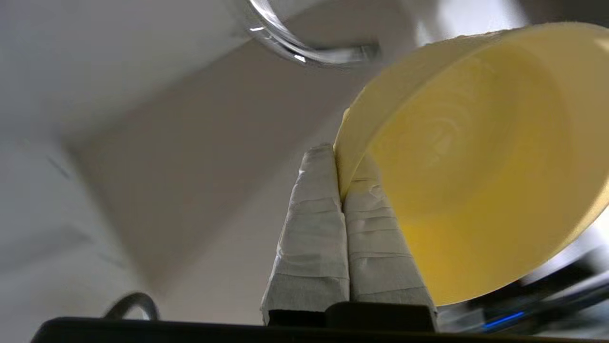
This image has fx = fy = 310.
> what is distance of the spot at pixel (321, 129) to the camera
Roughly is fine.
Around 603 mm.
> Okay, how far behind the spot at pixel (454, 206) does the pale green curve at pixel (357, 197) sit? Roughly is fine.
The camera can't see the pale green curve from here.
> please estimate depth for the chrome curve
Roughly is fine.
Close to 263 mm.
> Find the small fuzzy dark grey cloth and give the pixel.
I can't find the small fuzzy dark grey cloth in this picture.
